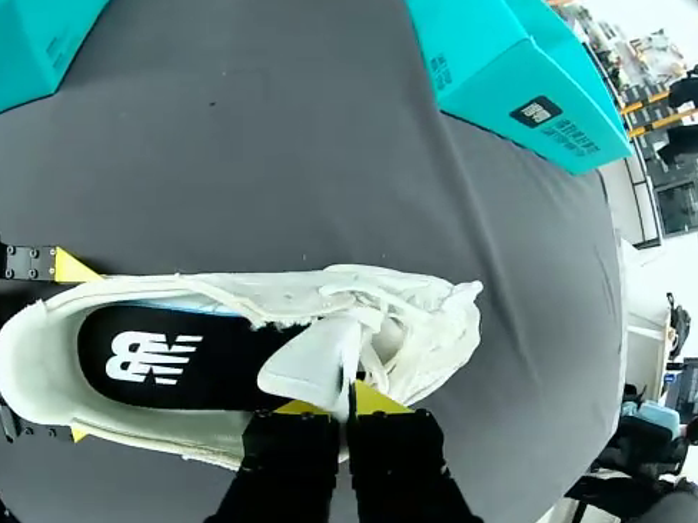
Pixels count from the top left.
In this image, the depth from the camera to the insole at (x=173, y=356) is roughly 0.140m.
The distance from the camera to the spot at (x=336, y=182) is 0.234m.
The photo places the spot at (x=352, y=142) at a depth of 0.245m.
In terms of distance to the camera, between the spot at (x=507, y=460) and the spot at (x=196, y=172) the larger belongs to the spot at (x=507, y=460).
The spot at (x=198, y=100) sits 0.196m from the camera.
